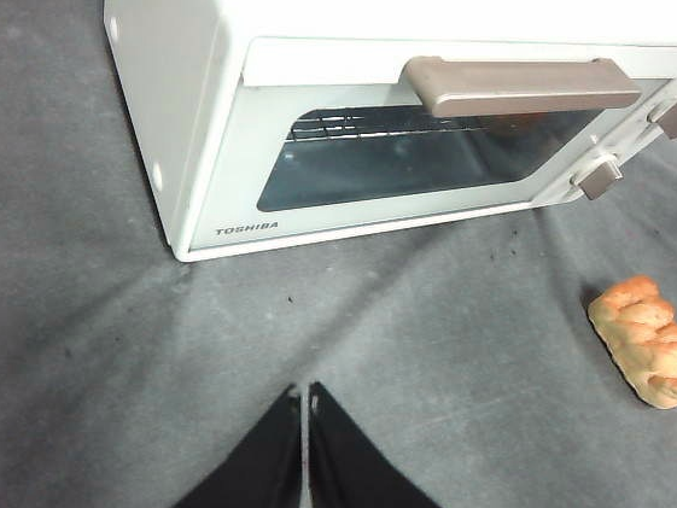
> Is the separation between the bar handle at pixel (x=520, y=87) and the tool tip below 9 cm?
nope
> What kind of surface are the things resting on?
A dark grey, cloth-like surface
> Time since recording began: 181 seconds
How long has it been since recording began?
181 seconds
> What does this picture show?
It shows a white toaster oven on a dark grey surface, with a piece of bread off to the right and the gripper's dark tips at the bottom.
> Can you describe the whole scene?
A white toaster oven with a greyish-brown handle sits at the top of the view, and a wire rack can be seen through its window. A golden-brown, braided-looking piece of bread lies at the right edge. Two dark gripper fingers point in from the bottom.
